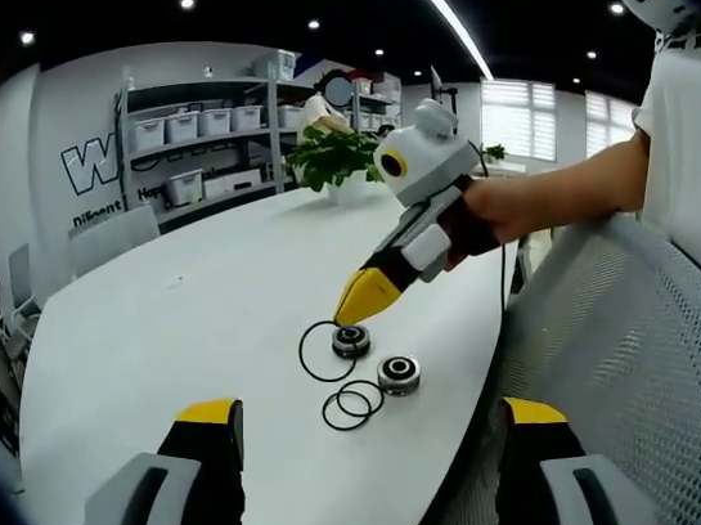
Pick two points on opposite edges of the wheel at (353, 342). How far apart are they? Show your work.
Real size: about 4.0 cm
Edge pixels: (332, 342), (369, 342)
Size in pixels = 369 - 332 = 37 px
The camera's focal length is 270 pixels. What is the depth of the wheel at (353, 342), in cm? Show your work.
Depth = focal length * real size / size in pixels = 270 * 4.0 / 37 = 29.2 cm
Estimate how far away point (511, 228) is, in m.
0.225
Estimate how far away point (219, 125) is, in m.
1.704
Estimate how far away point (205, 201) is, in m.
1.843
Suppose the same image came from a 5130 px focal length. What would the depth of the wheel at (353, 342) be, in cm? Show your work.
Depth = focal length * real size / size in pixels = 5130 * 4.0 / 37 = 554.6 cm
